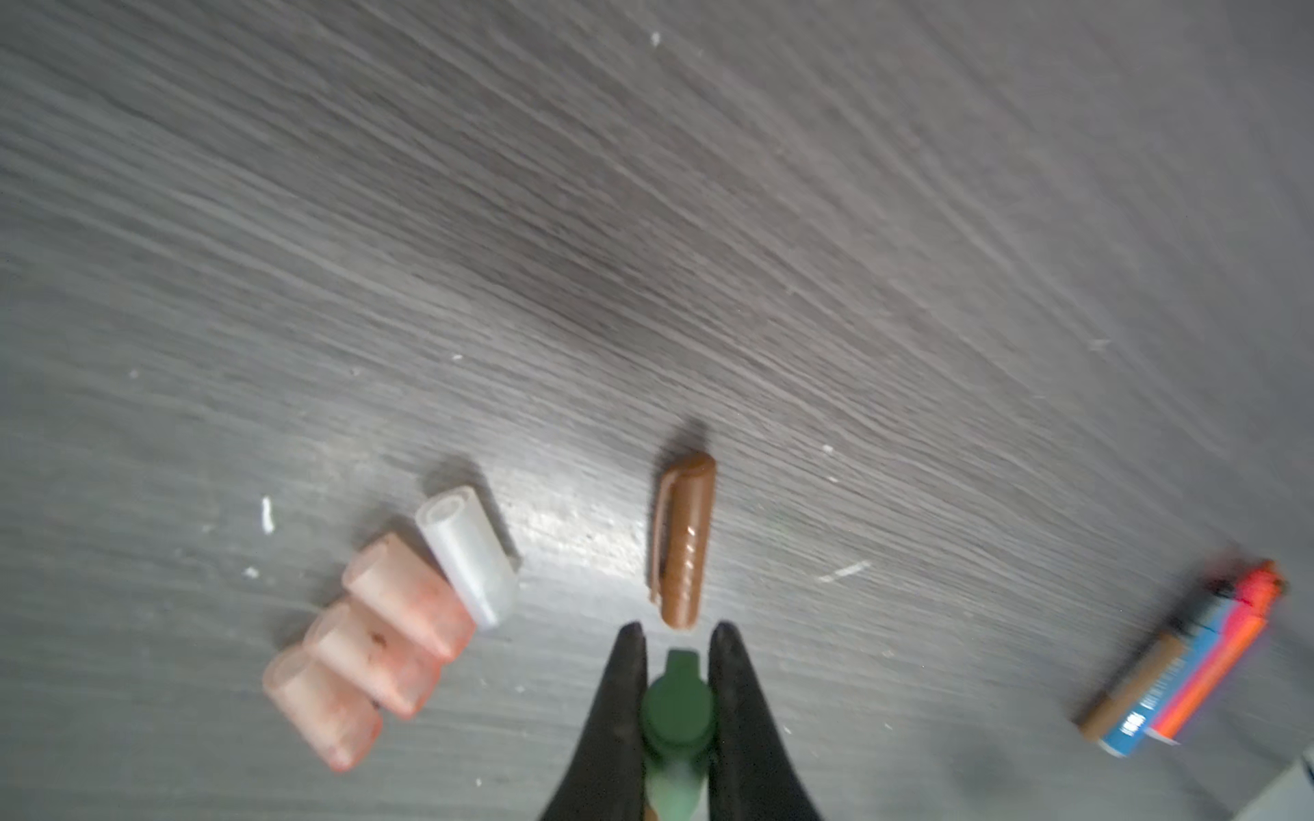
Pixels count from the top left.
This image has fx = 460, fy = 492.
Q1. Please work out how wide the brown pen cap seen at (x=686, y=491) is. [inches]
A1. 0.7

